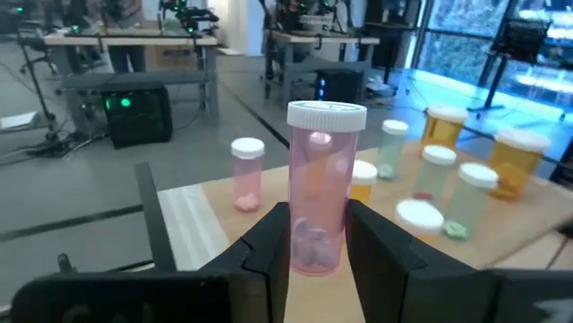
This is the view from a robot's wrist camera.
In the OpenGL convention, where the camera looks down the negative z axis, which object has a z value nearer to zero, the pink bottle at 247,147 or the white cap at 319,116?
the white cap
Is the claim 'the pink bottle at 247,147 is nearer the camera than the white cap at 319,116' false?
yes
